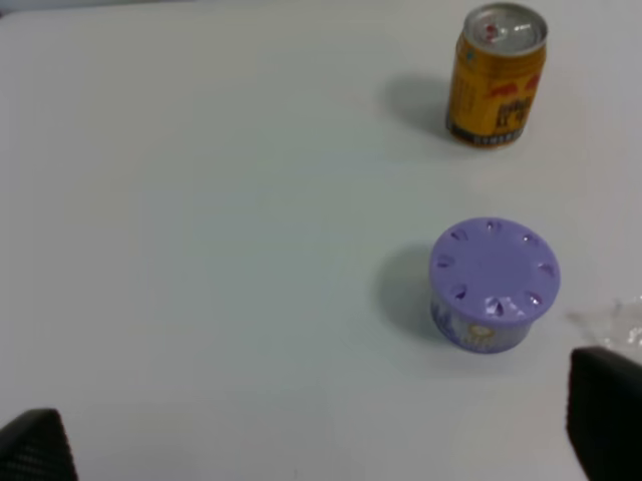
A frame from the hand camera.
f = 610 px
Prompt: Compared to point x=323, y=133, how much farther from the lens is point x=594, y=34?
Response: about 9.0 cm

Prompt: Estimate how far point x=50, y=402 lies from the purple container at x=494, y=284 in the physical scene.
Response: about 28.0 cm

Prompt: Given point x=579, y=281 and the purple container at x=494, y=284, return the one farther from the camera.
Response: point x=579, y=281

